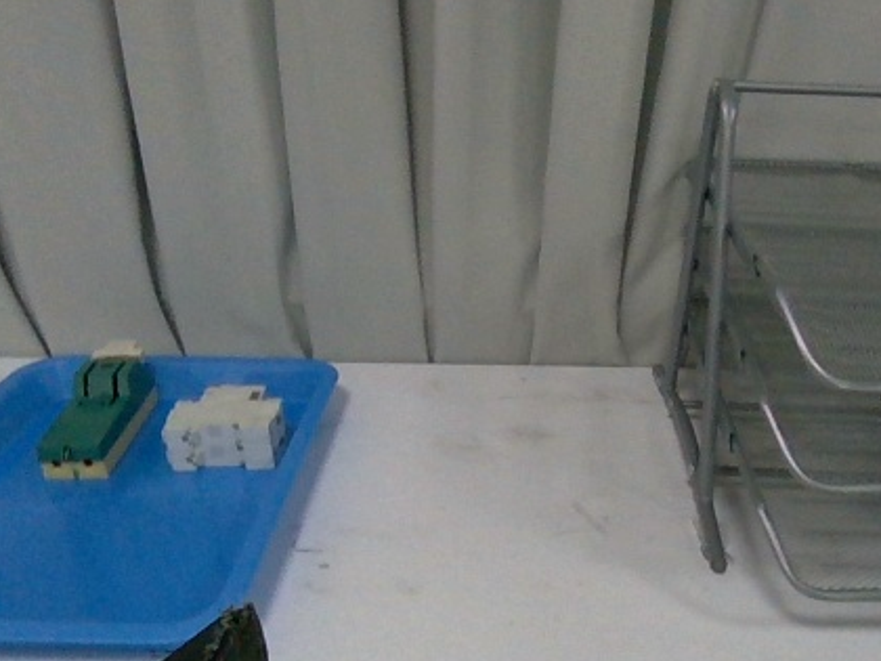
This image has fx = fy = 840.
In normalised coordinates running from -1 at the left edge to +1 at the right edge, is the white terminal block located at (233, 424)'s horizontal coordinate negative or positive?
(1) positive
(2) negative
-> (2)
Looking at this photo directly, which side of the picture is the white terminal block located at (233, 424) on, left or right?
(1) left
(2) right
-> (1)
